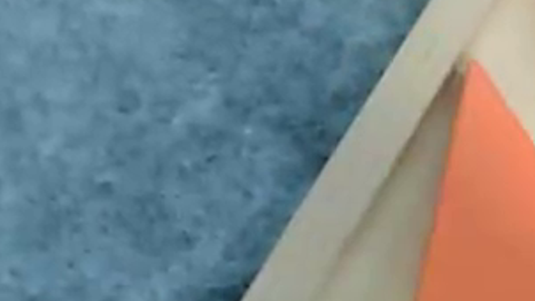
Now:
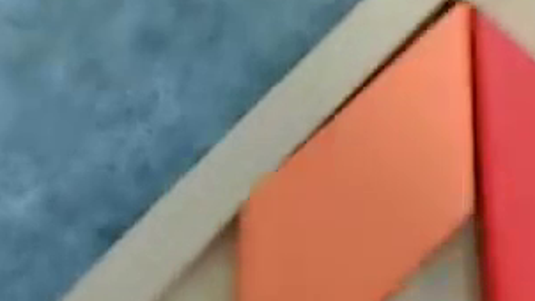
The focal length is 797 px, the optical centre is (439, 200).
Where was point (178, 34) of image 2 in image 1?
out of view
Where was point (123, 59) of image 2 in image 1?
out of view
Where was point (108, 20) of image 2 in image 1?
out of view
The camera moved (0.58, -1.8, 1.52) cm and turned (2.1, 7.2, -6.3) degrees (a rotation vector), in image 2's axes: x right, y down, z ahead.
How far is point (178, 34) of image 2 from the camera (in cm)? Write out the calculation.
In image 1: out of view, so can't triangulate
Estimated depth ≈ 13.1 cm
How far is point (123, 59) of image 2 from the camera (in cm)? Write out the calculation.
In image 1: out of view, so can't triangulate
Estimated depth ≈ 13.0 cm
